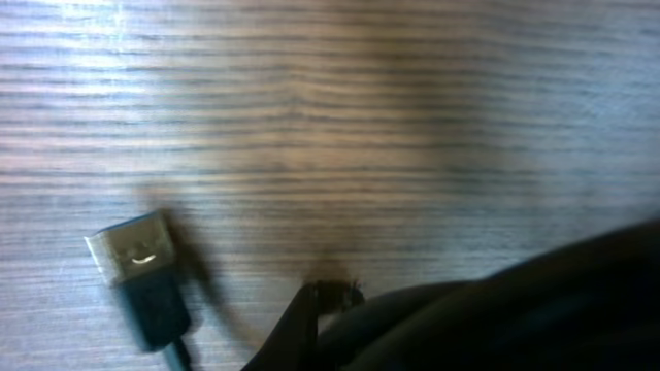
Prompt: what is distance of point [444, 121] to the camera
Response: 8.0 centimeters

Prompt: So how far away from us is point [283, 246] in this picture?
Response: 9.0 centimeters

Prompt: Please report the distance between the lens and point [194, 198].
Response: 8.3 centimeters

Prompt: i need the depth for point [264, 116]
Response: 7.7 centimeters

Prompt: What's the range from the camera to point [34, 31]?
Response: 6.7 centimeters

